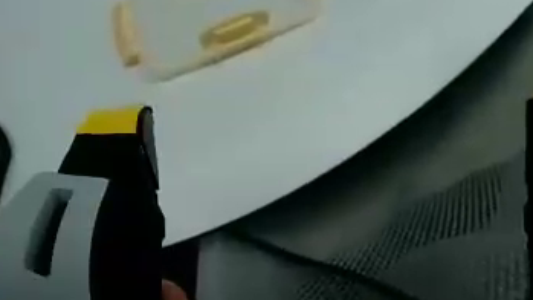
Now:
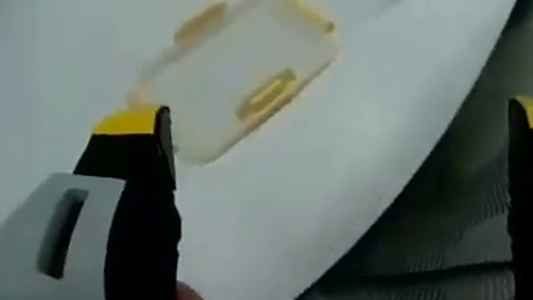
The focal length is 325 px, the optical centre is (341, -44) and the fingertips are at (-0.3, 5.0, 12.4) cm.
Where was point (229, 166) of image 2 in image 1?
[186, 88]
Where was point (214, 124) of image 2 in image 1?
[181, 47]
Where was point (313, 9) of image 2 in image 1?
out of view
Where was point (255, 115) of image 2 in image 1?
[220, 47]
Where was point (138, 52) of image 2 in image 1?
out of view
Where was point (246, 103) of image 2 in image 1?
[211, 31]
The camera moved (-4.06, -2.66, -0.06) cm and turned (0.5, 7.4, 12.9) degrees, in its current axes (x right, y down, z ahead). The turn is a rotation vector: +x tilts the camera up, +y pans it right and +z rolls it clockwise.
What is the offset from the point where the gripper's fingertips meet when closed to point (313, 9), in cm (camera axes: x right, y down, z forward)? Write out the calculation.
Same point in image 1: out of view, so can't triangulate
Depth ≈ 32.7 cm
Right of the camera ≈ -2.8 cm
Down from the camera ≈ 5.5 cm
From the fingertips = (right, down, depth) - fingertips = (-2.8, 5.5, 32.7) - (-0.3, 5.0, 12.4) = (-2.5, 0.5, 20.3) cm
Is that point where the fingertips would close? no
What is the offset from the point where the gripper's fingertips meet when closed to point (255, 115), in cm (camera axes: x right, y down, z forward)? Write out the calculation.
Same point in image 1: (220, 47)
Lens distortion: noticeable, but triangulation still works here
Corrected for the turn = (220, 47) rotated by (-0.5, -7.4, -12.9) degrees = (195, 86)
Shift in x = 195 - 255 = -60 px
Pixels from centre = 195 - 341 = -146 px
Depth = (focal length · move right - pixels from centre · move ahead) / shift = (325 · (-4.06) - (-146) · (-0.06)) / (-60) = (-1319.5 - 8.76) / (-60) = -1328.26 / (-60) = 22.1 cm
Right of the camera ≈ -6.6 cm
Down from the camera ≈ 12.1 cm
From the fingertips = (right, down, depth) - fingertips = (-6.6, 12.1, 22.1) - (-0.3, 5.0, 12.4) = (-6.3, 7.1, 9.7) cm
Is that point where the fingertips would close? no
